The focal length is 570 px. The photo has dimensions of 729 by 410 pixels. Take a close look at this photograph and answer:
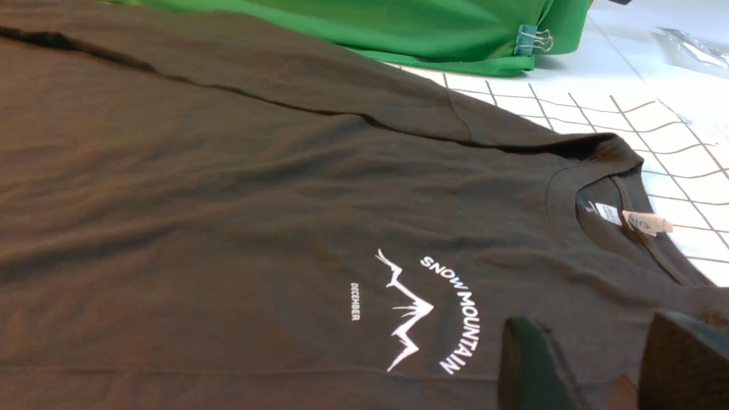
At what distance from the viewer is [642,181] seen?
495mm

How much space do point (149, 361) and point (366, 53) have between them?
44.6 centimetres

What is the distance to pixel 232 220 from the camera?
1.207 ft

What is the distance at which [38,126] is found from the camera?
41.9cm

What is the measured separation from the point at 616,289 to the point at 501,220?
91mm

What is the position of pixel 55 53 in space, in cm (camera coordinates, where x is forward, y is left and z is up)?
(51.1, 26.7, 13.1)

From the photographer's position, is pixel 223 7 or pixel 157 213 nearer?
pixel 157 213

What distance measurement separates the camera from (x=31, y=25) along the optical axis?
0.53m

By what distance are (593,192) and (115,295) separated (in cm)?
36.3

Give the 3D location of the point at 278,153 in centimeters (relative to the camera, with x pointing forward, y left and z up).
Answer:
(44.0, 6.5, 3.9)

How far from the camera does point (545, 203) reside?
0.44 m

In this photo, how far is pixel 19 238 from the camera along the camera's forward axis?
32.8cm

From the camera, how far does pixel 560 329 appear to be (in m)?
0.33

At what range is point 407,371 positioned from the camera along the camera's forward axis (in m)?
0.29

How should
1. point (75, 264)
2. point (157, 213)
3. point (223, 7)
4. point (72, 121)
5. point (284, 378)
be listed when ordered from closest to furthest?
point (284, 378) < point (75, 264) < point (157, 213) < point (72, 121) < point (223, 7)

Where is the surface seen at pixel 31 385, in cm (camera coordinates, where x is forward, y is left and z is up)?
(25.5, 14.5, -7.9)

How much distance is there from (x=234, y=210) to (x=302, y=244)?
0.174ft

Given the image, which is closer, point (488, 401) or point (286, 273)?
point (488, 401)

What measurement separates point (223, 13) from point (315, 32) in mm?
97

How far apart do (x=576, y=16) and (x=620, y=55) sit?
0.16 m

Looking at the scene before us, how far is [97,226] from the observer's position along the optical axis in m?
0.35

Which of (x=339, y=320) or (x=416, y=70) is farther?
(x=416, y=70)

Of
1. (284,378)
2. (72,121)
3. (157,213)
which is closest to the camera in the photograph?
(284,378)
